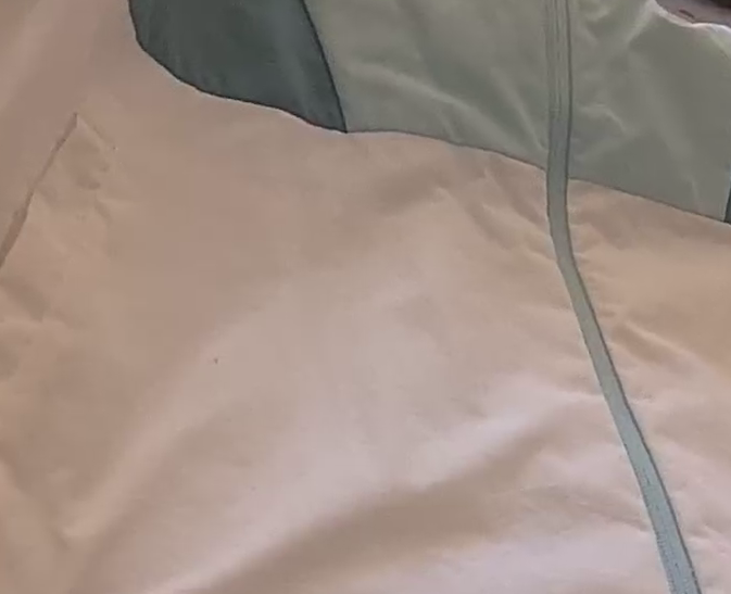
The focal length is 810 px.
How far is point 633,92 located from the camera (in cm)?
28.4

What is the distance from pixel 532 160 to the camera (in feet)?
0.892

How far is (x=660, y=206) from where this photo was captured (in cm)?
28.4

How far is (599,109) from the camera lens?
0.277 m

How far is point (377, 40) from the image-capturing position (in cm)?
26.2

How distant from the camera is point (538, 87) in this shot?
0.273 meters

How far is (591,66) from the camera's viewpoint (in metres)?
0.281

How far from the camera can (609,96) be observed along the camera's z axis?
280 mm
